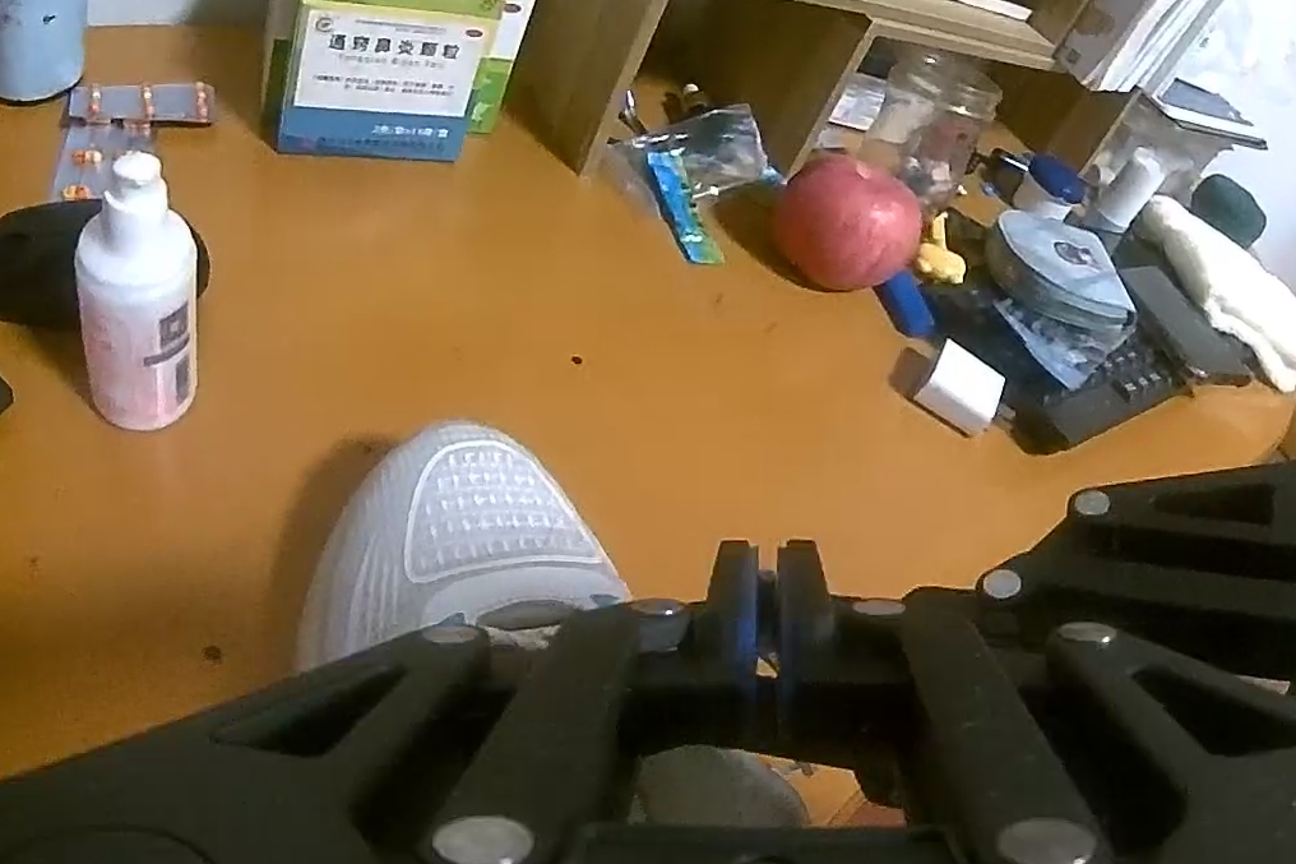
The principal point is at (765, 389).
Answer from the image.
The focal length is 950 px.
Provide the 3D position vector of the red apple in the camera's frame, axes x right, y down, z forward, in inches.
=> (1.8, -2.6, 20.5)
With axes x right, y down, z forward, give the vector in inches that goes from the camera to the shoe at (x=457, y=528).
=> (-3.7, 2.3, 11.0)
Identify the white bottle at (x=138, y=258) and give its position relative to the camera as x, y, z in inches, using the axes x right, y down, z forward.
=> (-8.1, -1.1, 10.3)
